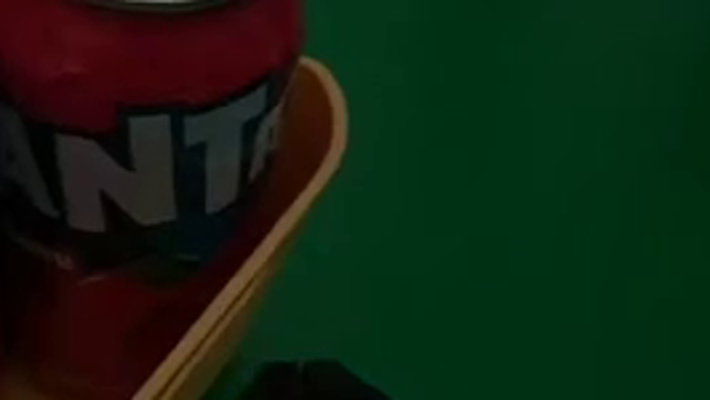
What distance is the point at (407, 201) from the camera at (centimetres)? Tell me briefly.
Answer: The camera sees the point at (407, 201) at a depth of 30 cm.
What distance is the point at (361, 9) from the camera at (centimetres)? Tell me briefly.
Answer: The camera sees the point at (361, 9) at a depth of 38 cm.
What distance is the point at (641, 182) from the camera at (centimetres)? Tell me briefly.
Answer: The camera sees the point at (641, 182) at a depth of 34 cm.
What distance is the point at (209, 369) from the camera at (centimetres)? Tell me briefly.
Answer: The camera sees the point at (209, 369) at a depth of 19 cm.
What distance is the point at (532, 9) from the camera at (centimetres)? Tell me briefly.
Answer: The camera sees the point at (532, 9) at a depth of 41 cm.
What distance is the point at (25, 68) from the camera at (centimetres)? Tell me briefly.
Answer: The camera sees the point at (25, 68) at a depth of 14 cm.
